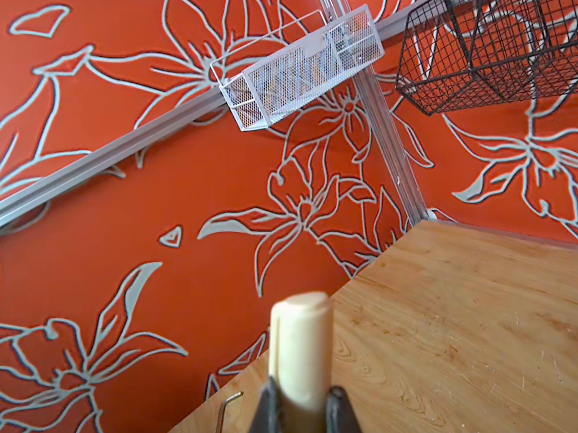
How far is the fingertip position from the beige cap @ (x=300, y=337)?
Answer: 0.023 m
